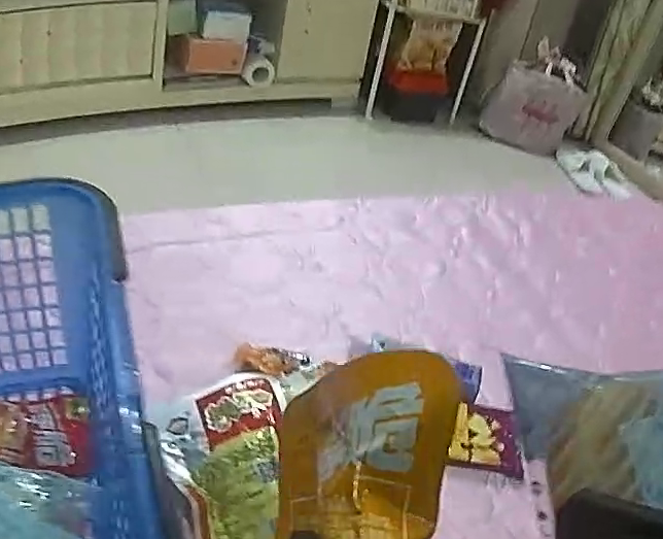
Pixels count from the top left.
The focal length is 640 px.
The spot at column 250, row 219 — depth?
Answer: That's 0.539 meters.
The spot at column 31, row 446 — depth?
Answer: That's 0.315 meters.
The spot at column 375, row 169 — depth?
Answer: That's 1.608 meters.
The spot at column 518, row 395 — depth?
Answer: That's 0.141 meters.
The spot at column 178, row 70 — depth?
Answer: That's 1.614 meters.
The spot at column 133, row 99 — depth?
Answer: That's 1.569 meters.
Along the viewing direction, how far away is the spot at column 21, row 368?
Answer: Around 0.356 meters.
